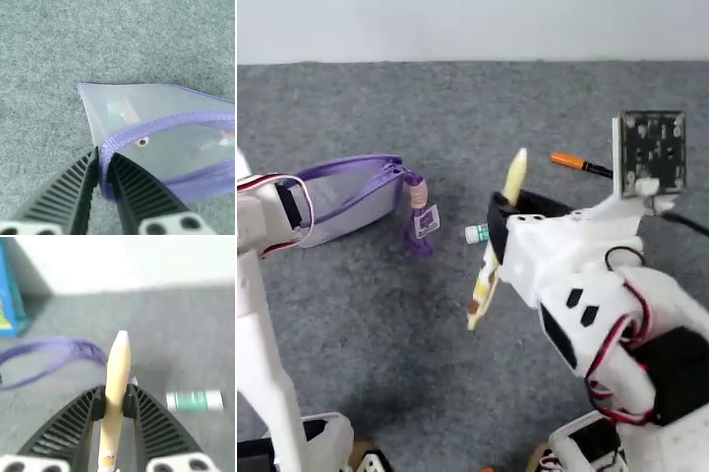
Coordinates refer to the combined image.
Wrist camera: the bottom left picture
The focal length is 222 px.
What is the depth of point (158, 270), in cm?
47.2
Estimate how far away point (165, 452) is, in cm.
8.3
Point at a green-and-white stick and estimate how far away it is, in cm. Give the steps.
Pixel: (194, 401)
Edge pixels: (166, 402), (221, 399)
Span in pixels = √((221 - 166)² + (402 - 399)²) = 55 px
Actual span ≈ 8.3 cm
Depth = focal length × actual span / span in pixels = 222 × 8.3 / 55 = 33.5 cm
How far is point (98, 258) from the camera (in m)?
0.488
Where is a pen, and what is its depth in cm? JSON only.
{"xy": [116, 379], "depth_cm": 11.8}
